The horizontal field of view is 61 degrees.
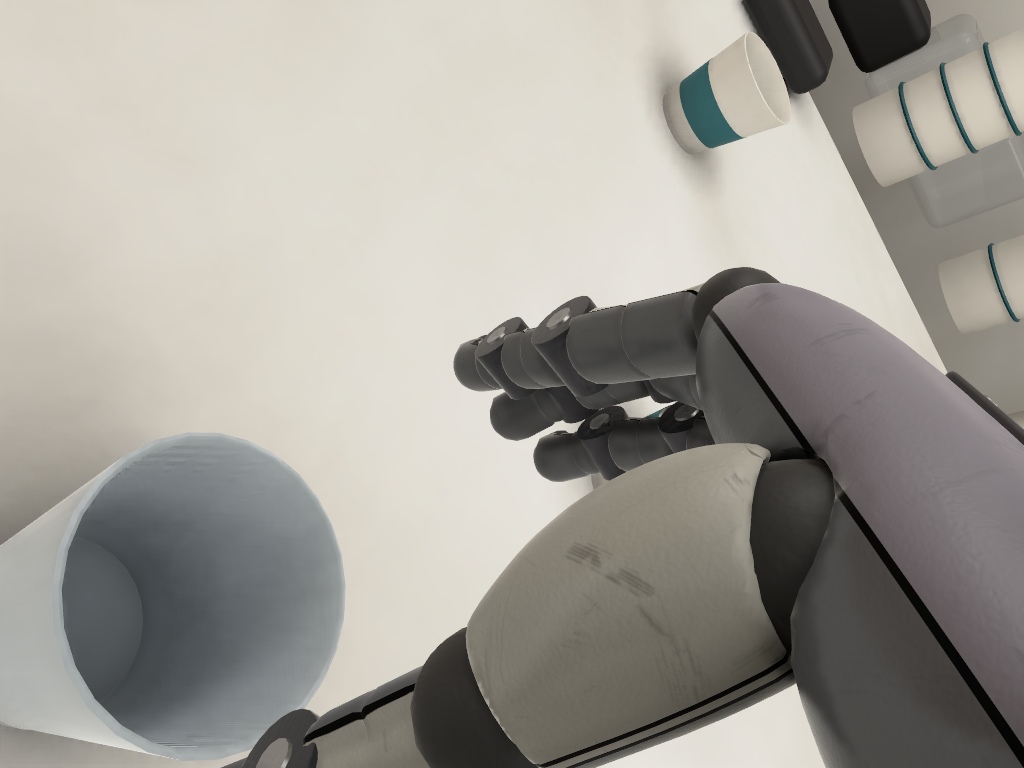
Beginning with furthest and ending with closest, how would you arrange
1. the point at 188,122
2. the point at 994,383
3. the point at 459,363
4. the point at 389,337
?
1. the point at 994,383
2. the point at 389,337
3. the point at 188,122
4. the point at 459,363

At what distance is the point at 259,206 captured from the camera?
328 millimetres

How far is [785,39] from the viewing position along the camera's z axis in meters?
0.895

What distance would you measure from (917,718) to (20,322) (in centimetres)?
25.7

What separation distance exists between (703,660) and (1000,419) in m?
0.038

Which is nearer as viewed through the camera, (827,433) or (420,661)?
(827,433)

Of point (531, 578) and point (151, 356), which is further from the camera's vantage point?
point (151, 356)

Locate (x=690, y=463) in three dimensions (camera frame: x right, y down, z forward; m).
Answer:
(0.017, 0.008, 0.084)

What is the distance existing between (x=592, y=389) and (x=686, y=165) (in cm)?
54.8

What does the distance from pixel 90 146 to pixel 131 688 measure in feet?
0.559

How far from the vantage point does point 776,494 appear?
0.260 feet

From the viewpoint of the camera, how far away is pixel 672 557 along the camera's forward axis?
0.078 meters

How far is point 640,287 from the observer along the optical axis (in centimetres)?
54.7

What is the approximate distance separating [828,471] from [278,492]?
6.17 inches

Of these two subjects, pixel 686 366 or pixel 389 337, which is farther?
pixel 389 337

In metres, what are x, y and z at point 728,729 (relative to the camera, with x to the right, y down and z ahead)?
(0.121, 0.193, 0.482)

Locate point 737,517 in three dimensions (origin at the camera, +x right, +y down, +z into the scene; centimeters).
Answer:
(2.0, 1.2, 7.8)

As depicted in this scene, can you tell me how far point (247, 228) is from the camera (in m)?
0.320

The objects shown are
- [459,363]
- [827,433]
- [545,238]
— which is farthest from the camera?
[545,238]

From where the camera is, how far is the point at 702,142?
0.653m

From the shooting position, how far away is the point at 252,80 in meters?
0.343

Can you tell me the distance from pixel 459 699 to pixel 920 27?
1326 mm

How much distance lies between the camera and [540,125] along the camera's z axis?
507 mm
